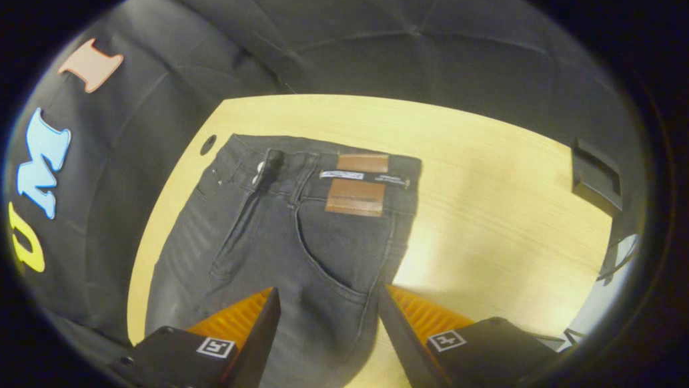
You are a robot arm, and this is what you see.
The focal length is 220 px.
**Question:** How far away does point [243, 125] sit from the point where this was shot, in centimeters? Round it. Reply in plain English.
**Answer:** The distance between the lens and point [243, 125] is 36 centimeters.

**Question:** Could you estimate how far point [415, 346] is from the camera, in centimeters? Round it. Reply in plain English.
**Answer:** The distance between the lens and point [415, 346] is 7 centimeters.

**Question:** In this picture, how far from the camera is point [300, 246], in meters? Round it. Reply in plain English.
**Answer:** Along the camera's viewing axis, point [300, 246] is 0.17 meters out.

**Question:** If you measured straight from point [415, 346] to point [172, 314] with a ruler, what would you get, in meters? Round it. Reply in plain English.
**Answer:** The actual distance between point [415, 346] and point [172, 314] is close to 0.36 meters.

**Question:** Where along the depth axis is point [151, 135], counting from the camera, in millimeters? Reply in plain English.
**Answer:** The estimated depth of point [151, 135] from the camera is 500 millimeters.

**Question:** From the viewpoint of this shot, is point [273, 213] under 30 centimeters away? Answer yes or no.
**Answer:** Yes

